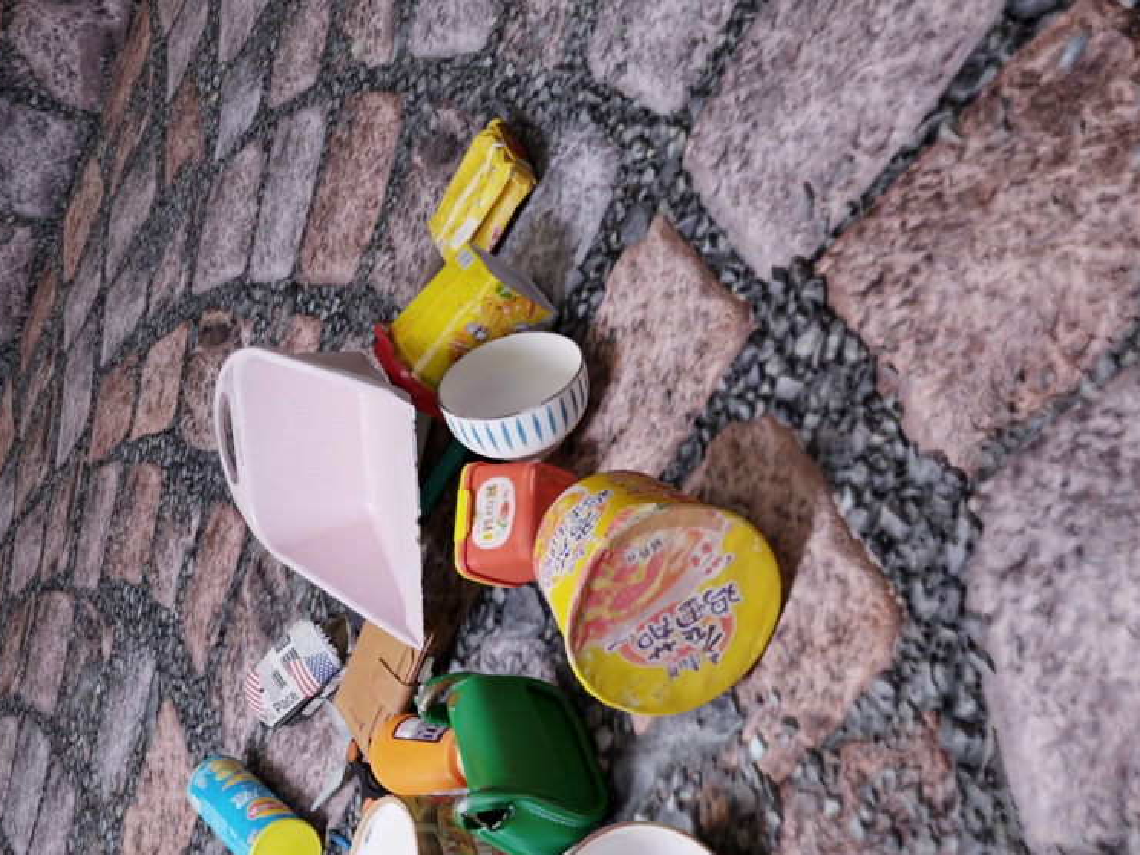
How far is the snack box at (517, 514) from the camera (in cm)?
106.4
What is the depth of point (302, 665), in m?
1.33
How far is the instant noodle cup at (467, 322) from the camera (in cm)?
116.7
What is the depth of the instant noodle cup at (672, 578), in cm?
87.9
